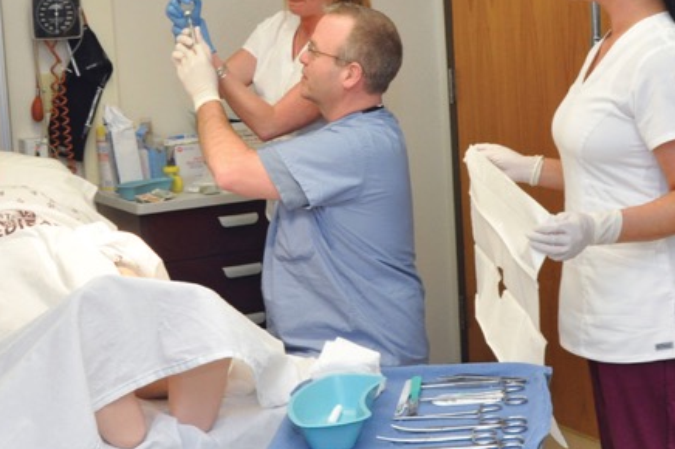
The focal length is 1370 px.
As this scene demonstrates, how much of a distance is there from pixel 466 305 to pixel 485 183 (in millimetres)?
2022

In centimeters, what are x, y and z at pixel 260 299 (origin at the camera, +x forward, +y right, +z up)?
(376, -21, -21)

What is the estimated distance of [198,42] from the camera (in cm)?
281

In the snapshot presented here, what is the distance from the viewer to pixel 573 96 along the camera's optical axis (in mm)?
2475

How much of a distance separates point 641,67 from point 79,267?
1095mm

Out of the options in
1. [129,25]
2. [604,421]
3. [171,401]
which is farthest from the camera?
[129,25]

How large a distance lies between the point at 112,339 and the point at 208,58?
91 centimetres

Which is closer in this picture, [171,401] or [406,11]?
[171,401]

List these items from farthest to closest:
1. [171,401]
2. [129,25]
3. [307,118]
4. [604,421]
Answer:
1. [129,25]
2. [307,118]
3. [604,421]
4. [171,401]

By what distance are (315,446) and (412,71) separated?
2729 millimetres

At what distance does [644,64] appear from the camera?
231 cm

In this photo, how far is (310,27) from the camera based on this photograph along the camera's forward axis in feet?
11.1

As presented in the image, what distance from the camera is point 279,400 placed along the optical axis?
2209 mm

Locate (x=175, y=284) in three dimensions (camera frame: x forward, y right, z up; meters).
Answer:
(2.09, -0.25, -0.09)

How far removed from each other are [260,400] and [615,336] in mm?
655

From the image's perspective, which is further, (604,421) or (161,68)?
(161,68)

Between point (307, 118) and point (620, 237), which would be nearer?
point (620, 237)

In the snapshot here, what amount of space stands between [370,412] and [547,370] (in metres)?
0.36

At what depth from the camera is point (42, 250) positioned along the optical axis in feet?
8.72

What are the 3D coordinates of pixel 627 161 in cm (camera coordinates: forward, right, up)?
(239, 50, 11)

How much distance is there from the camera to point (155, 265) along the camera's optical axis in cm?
268

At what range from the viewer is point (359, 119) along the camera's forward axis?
2.64 m

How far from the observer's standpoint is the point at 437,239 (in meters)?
4.53
